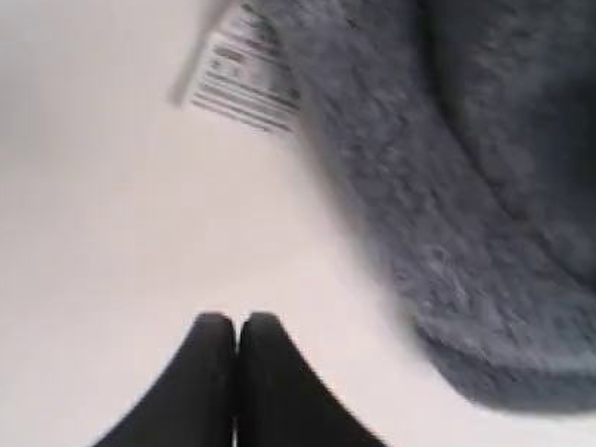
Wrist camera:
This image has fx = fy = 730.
- Estimate how far from the lens the white label at (245, 77) is.
a. 181 millimeters b. 358 millimeters
- a
- What distance is pixel (465, 171) from the camera at?
a. 104 millimeters b. 156 millimeters
- b
- Estimate how far from the lens pixel (435, 257) is.
a. 659 millimeters b. 162 millimeters c. 326 millimeters
- b
- Pixel (273, 142) is less than 100 millimeters from camera, true?
a. No b. Yes
- a
